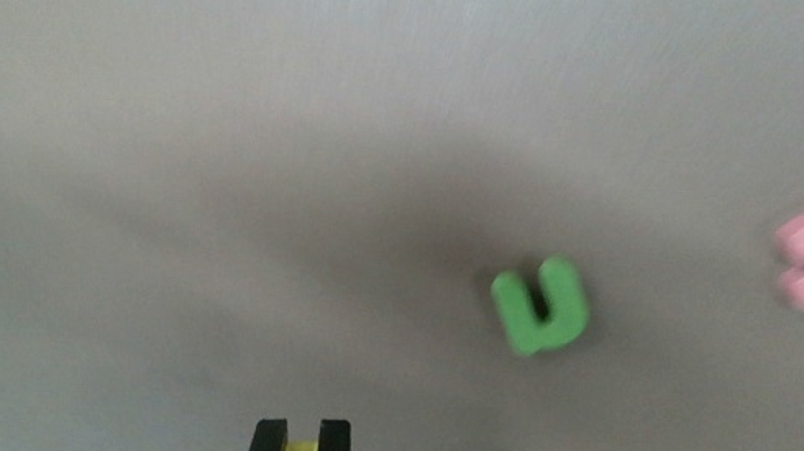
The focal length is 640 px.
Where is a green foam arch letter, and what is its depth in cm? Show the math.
Position in the image: (530, 333)
Edges: (500, 320), (583, 293)
Size in the image = sqrt((583 - 500)^2 + (320 - 293)^2) = 87 px
Physical size: about 2.5 cm
Depth = focal length * physical size / size in the image = 640 * 2.5 / 87 = 18.4 cm
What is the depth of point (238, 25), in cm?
18.2
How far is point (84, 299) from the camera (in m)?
0.210
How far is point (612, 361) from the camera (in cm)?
19.5
